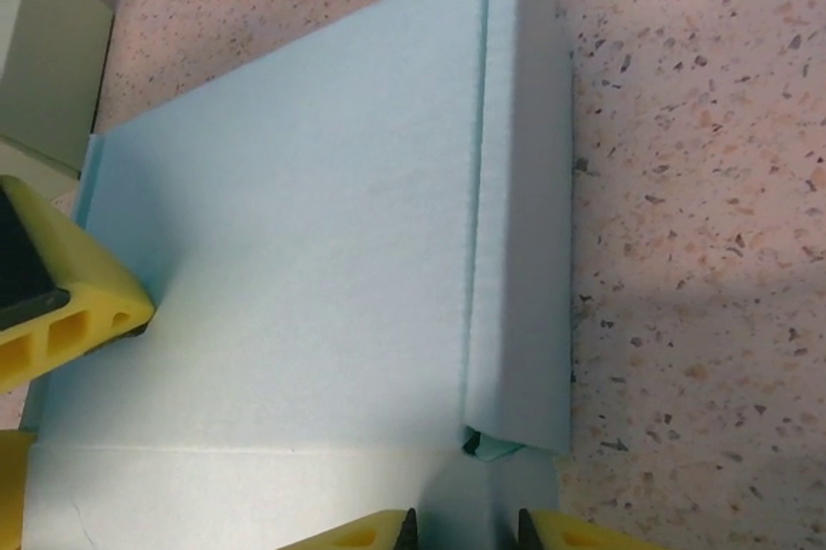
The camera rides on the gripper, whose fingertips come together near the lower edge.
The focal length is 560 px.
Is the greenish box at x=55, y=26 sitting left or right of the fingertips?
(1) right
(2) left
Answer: (2) left
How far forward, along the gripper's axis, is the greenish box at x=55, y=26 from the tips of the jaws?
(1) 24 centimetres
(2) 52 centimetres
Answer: (1) 24 centimetres
